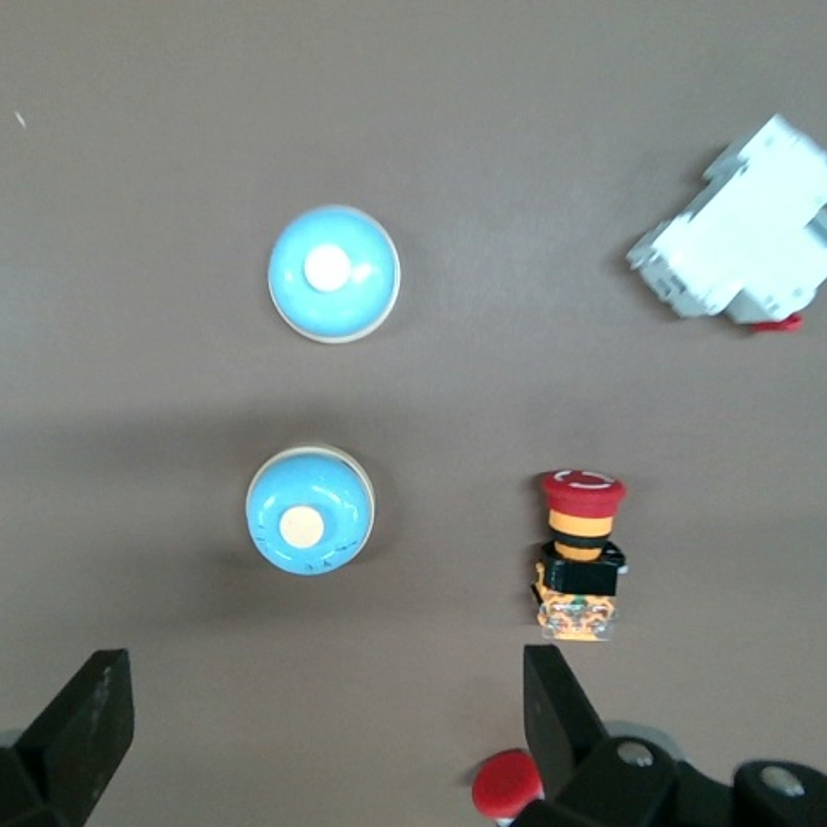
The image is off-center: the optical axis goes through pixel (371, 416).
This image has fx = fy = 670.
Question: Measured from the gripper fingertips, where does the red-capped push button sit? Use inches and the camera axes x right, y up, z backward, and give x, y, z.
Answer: (4.3, -0.2, -5.8)

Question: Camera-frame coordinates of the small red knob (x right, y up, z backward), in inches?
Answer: (2.6, -7.3, -12.9)

